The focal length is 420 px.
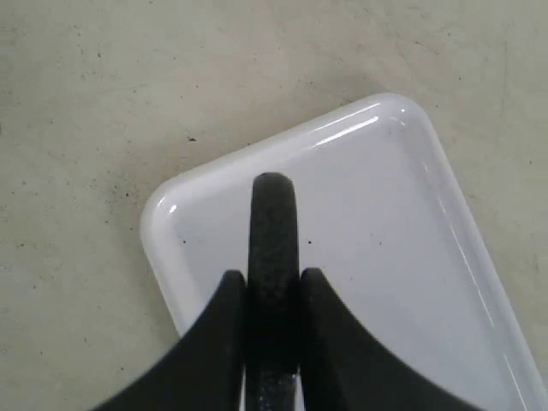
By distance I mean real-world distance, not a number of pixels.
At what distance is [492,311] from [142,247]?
9.02 inches

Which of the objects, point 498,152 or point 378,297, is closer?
point 378,297

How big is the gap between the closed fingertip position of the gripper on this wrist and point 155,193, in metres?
0.15

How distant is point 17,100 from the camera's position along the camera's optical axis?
247mm

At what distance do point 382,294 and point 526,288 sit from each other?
4.08 inches

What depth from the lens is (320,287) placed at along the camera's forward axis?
0.10 meters

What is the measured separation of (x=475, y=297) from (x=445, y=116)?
0.12 metres

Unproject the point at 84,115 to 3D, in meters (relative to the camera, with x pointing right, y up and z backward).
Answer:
(-0.111, 0.043, -0.252)

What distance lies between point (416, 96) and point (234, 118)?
0.13m

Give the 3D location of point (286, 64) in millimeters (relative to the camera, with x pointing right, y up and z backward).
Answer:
(9, 80, -277)

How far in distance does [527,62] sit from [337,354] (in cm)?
31.2

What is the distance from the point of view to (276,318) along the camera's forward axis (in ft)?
0.31

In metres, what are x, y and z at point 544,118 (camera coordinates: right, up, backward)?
(0.195, 0.049, -0.305)

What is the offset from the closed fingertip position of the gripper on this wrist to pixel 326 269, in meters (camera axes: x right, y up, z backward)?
(0.035, -0.020, -0.146)

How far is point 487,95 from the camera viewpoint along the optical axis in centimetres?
29.9

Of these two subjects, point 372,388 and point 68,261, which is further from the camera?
point 68,261

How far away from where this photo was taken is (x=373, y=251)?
0.896 ft

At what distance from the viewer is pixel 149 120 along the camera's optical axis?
0.26 metres

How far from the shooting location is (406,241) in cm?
27.7

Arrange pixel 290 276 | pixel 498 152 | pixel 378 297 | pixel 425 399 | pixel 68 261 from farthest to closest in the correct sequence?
pixel 498 152, pixel 378 297, pixel 68 261, pixel 290 276, pixel 425 399

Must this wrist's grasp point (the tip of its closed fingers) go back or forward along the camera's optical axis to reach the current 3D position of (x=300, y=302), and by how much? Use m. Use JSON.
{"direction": "back", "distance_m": 0.022}

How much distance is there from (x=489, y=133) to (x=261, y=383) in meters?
0.27

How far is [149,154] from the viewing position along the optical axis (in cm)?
25.6

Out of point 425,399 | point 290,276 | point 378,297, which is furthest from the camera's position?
point 378,297

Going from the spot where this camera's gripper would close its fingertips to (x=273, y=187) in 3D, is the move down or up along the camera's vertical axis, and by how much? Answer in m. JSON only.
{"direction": "up", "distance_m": 0.032}

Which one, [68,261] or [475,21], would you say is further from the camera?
[475,21]

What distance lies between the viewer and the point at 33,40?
0.25 metres
